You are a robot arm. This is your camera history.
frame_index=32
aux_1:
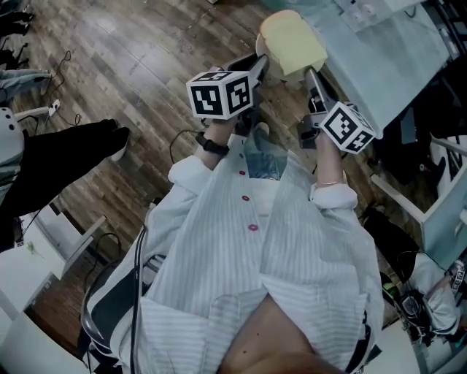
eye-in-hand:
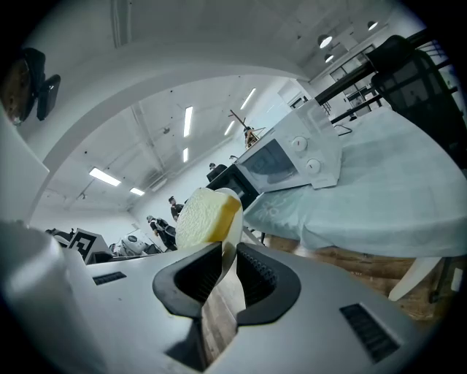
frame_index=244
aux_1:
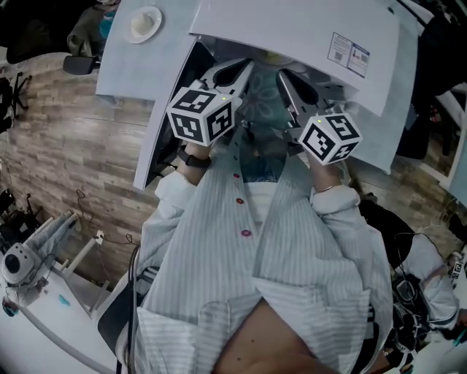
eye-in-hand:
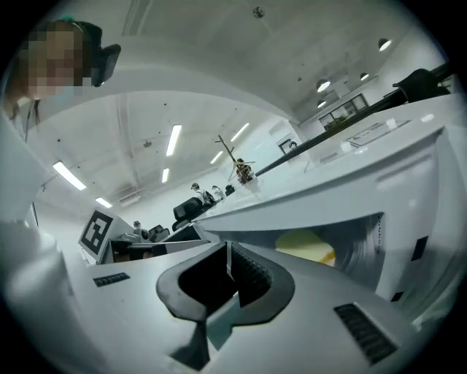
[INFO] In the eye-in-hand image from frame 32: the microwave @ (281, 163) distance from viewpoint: 40.0 centimetres
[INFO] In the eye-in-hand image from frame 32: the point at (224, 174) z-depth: 58.8 centimetres
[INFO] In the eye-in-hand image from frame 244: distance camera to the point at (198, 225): 25.4 centimetres
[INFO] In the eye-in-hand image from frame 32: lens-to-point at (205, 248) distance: 8.3 centimetres
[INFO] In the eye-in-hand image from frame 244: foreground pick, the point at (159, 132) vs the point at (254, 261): the point at (254, 261)
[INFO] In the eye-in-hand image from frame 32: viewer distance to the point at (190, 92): 240.1 centimetres
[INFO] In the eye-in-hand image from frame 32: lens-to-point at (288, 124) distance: 26.8 centimetres
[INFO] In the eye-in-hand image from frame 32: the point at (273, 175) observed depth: 46.7 centimetres
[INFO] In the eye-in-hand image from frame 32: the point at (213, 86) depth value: 263.0 centimetres
